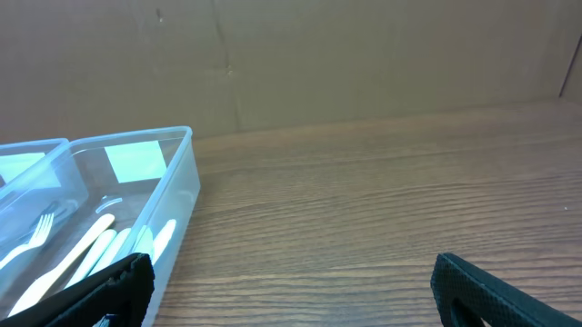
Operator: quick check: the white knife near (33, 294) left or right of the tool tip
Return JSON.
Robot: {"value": "left"}
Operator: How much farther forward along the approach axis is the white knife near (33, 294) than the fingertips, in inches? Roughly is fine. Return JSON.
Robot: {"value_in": 6}
